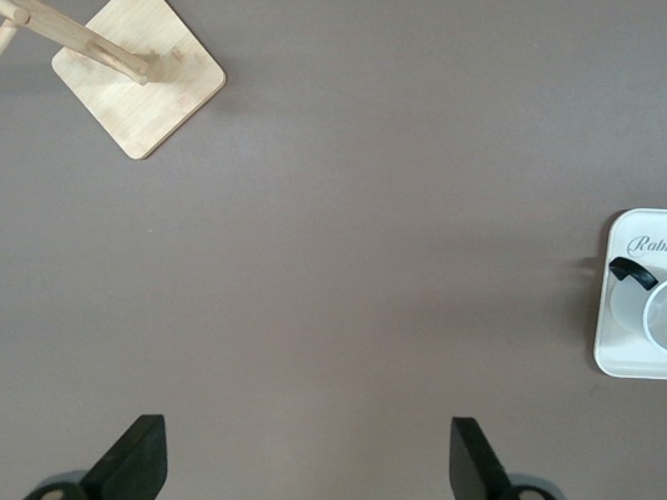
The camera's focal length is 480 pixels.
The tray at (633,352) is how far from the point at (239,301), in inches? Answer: 20.6 in
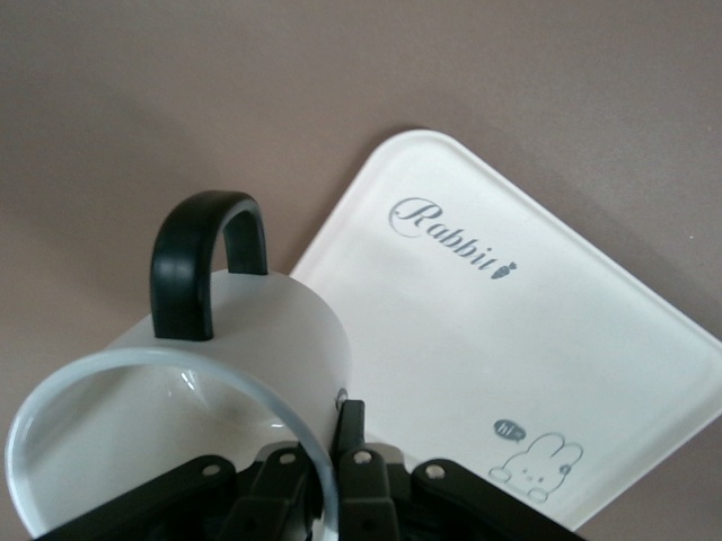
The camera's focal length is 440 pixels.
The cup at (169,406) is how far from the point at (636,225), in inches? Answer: 10.9 in
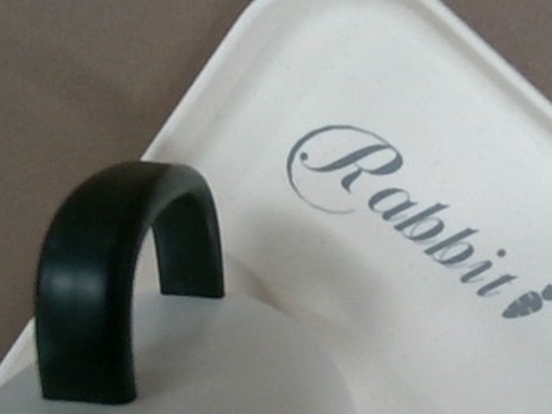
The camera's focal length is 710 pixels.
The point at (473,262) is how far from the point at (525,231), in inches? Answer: 0.7 in
